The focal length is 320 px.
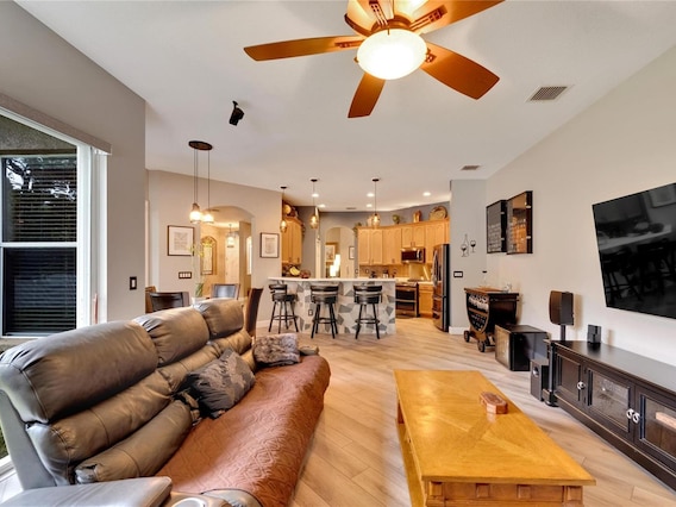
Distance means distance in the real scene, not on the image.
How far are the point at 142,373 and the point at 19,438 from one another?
0.48 meters

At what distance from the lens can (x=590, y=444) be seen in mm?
2320

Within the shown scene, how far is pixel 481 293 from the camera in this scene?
483 centimetres

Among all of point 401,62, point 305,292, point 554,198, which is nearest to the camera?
point 401,62

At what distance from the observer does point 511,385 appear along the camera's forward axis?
11.4 ft

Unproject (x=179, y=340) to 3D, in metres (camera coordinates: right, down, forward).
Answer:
(-0.98, 0.54, 2.05)

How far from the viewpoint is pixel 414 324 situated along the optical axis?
690 cm

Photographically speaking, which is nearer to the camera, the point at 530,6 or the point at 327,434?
the point at 530,6

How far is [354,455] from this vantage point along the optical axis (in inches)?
87.8

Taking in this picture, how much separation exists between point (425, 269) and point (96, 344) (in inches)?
305

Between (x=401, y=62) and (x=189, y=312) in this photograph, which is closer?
(x=401, y=62)

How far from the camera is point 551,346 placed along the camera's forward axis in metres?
2.95

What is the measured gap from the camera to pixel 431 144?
4121 millimetres

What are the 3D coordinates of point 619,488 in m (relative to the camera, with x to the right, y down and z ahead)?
(1.68, 1.40, 1.86)

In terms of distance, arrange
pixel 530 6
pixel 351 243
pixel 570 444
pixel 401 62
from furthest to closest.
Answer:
pixel 351 243 → pixel 570 444 → pixel 530 6 → pixel 401 62

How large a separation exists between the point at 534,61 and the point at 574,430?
2905 millimetres

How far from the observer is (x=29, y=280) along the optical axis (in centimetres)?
249

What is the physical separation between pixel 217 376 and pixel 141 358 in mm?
508

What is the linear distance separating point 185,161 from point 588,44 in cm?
493

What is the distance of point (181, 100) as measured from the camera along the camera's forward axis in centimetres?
312

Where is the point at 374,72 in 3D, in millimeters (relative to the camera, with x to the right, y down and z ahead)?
(188, -923, 1642)

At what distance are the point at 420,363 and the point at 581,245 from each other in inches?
90.2
